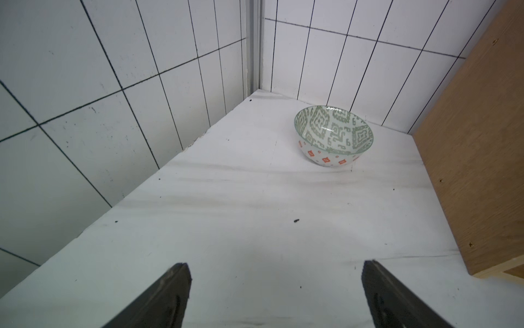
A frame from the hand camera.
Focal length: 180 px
Q: lateral delta fingertips to the patterned bowl @ [334, 138]
A: right by 11.0 cm
Q: how far do the fingers have to go forward to get to the patterned bowl @ [334, 138]
A: 23.8 cm
